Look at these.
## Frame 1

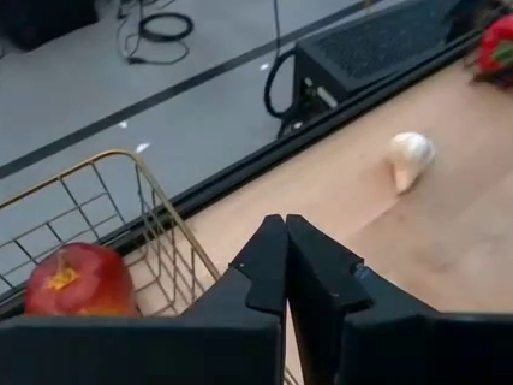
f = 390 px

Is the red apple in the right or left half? Left
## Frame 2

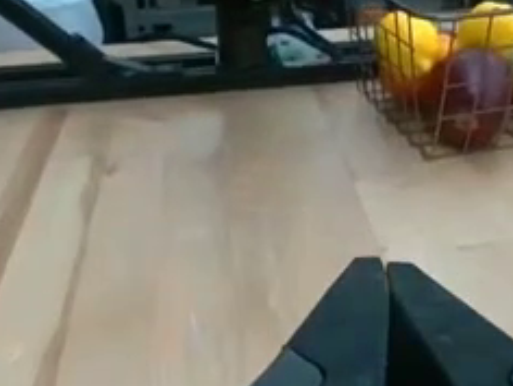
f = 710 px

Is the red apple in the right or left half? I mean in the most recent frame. Right
